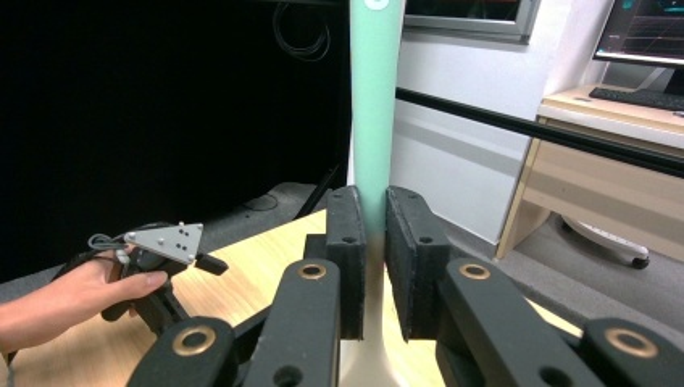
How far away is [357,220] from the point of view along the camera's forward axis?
0.086 meters

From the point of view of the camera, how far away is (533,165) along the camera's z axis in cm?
138.7

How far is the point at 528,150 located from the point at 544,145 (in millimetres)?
57

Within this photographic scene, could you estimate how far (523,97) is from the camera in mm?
1331

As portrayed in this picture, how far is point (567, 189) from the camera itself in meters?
1.317

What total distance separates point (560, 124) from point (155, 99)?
4.822ft

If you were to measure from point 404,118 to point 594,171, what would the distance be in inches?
33.39

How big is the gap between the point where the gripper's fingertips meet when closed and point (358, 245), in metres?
0.037

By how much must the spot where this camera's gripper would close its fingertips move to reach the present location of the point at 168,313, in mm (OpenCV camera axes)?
(-198, 123, 269)

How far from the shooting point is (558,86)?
4.423 ft

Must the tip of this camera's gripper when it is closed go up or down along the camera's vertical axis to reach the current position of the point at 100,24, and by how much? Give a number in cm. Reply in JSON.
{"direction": "up", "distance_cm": 53.4}

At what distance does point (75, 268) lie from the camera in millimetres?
375

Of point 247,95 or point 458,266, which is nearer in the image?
point 458,266

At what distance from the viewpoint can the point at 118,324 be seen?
0.452 meters

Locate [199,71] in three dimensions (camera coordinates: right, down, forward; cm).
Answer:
(-54.0, -46.9, 133.1)

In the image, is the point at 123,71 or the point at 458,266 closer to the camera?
the point at 458,266

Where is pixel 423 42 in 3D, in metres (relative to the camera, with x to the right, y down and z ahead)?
(0.379, -0.694, 1.595)

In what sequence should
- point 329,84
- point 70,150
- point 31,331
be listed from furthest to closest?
point 329,84 > point 70,150 > point 31,331

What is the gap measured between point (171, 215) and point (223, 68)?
65.8 cm

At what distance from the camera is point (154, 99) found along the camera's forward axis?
126.6cm

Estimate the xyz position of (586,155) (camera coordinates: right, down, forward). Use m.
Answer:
(0.877, -0.139, 1.239)

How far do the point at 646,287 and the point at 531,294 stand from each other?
52.8 centimetres

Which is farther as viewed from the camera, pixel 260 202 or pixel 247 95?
pixel 260 202

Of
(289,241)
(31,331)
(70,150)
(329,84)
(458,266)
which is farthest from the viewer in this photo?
(329,84)

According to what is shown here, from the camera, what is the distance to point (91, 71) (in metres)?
1.107

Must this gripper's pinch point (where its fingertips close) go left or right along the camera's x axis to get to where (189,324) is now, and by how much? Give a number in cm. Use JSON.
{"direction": "left", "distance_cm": 3.4}

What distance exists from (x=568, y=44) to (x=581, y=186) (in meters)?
0.514
